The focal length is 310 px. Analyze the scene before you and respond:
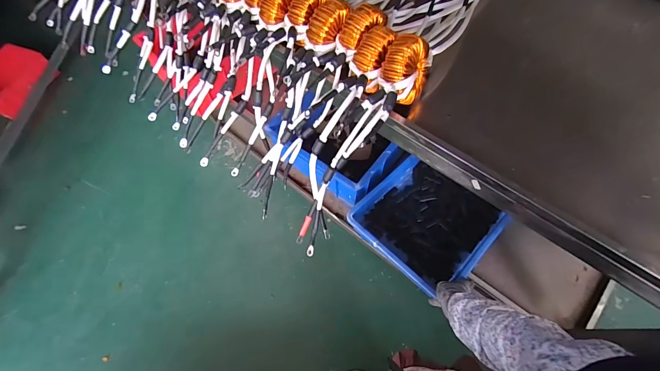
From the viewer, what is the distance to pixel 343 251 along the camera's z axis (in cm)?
135.7

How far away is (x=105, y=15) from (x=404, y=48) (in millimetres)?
750

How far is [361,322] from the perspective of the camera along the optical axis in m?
1.252

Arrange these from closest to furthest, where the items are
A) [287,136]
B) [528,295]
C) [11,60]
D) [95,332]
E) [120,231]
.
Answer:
[287,136] → [528,295] → [95,332] → [120,231] → [11,60]

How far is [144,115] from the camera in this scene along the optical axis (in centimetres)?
162.4

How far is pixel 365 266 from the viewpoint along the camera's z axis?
52.62 inches

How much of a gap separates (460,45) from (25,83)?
2.481 meters

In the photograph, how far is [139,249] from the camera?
145.6 centimetres

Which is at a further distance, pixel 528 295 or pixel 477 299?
pixel 528 295

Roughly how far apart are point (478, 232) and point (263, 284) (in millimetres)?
922

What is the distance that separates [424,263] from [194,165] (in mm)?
1234

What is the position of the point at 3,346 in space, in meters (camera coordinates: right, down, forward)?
(-1.346, 0.664, 1.287)

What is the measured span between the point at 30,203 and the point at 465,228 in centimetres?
207.8

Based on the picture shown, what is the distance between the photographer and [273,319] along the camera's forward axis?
4.205 feet

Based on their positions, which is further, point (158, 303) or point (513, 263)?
point (158, 303)

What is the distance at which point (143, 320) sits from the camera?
1330mm

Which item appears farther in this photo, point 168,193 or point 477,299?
point 168,193

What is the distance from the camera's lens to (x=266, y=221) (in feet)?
4.686

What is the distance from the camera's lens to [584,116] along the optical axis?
18.43 inches

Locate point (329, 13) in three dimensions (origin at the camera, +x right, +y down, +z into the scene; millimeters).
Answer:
(0, -275, 499)

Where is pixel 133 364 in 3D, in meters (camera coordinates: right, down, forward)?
(-0.800, 0.729, 1.274)

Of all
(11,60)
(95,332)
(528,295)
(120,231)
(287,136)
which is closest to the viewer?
(287,136)

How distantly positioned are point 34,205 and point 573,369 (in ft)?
7.249
